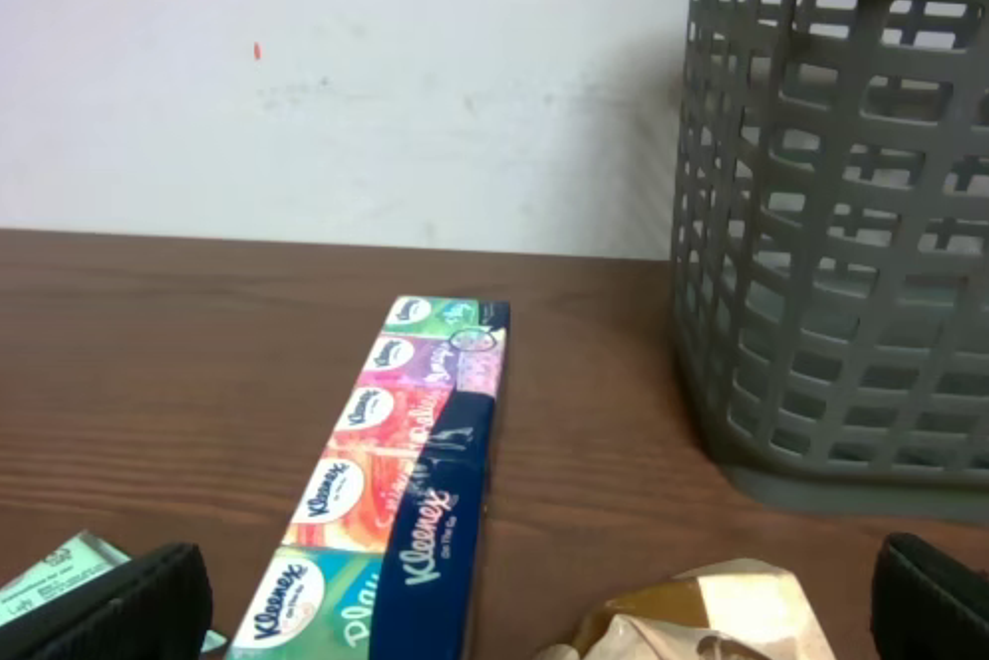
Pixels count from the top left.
- the long Kleenex pack lateral position vs fingertips: Left by 5.2 centimeters.
- Fingers up or down in cam image for the long Kleenex pack: Down.
